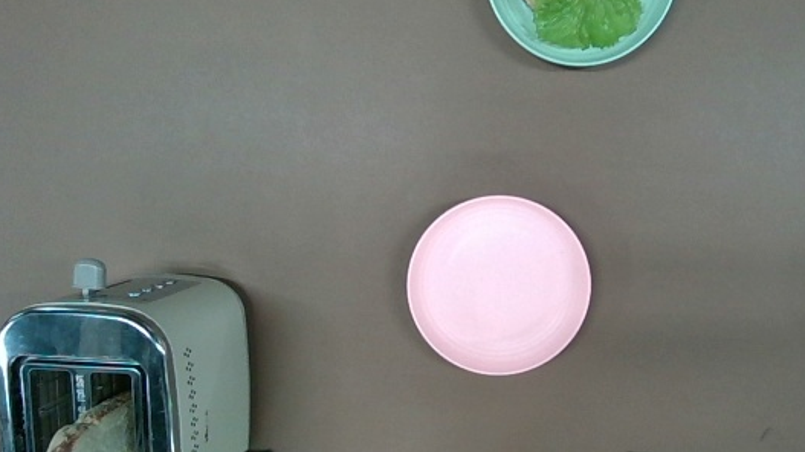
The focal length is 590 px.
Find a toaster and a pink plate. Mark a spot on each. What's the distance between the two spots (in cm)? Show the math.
Toaster: at (162, 338), depth ≈ 50.1 cm
Pink plate: at (498, 272), depth ≈ 66.2 cm
Difference across the image ≈ 29.4 cm
Depth difference = 66.2 − 50.1 = 16.1 cm
Distance = √(difference across the image² + depth difference²) = √(29.4² + 16.1²) = 33.5 cm
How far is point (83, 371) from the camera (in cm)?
50.0
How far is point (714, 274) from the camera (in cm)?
66.5
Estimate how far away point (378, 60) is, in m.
0.631
